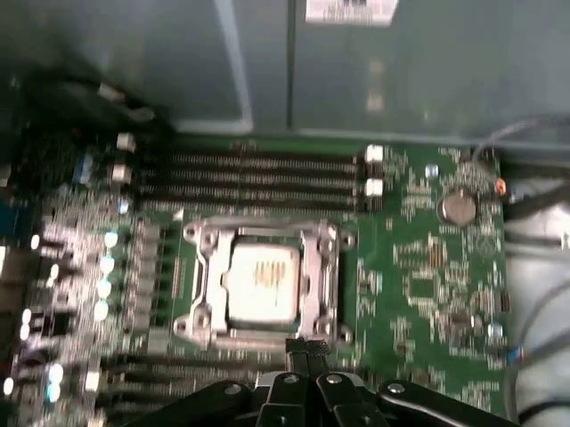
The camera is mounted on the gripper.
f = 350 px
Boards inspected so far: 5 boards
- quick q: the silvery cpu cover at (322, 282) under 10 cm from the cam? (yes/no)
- No
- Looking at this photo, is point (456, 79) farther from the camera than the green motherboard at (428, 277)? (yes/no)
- No
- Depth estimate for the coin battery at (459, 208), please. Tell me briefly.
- About 21.1 cm from the camera.
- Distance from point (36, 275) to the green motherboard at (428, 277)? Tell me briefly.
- Just about 23.6 cm.
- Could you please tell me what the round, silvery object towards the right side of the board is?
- It is a coin cell battery.
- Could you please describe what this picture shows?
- A black gripper is positioned over a green computer motherboard with a processor in its socket, memory slots and many small components.
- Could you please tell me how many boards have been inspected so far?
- 5 boards
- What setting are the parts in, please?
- They are inside what looks like a grey metal computer case.
